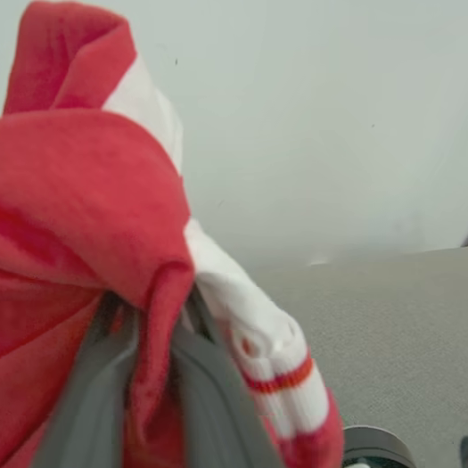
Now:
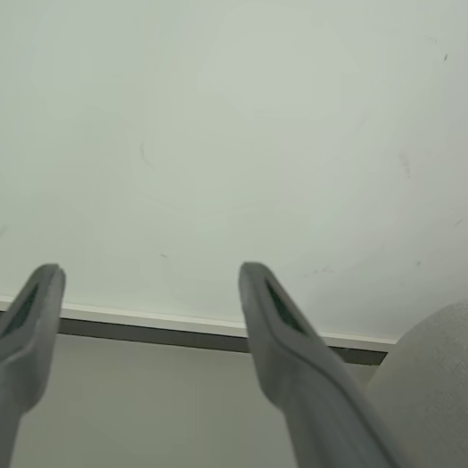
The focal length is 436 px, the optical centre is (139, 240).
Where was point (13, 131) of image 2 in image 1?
out of view
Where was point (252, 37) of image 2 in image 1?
out of view
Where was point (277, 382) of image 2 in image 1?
on the gripper
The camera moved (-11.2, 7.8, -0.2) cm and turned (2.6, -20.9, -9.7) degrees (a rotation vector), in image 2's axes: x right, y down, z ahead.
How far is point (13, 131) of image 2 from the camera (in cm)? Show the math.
Match in image 1: out of view, so can't triangulate
Depth by eye ~ 63.4 cm
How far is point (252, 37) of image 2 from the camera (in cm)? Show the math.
Match in image 1: out of view, so can't triangulate
Depth by eye ~ 59.4 cm
